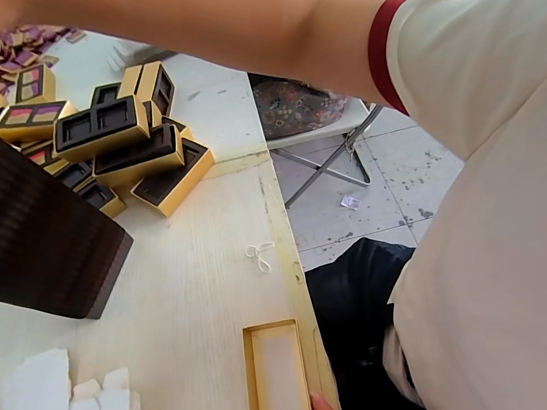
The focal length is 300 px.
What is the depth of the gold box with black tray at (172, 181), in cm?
44.0
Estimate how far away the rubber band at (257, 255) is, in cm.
37.9
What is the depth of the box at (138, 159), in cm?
41.7
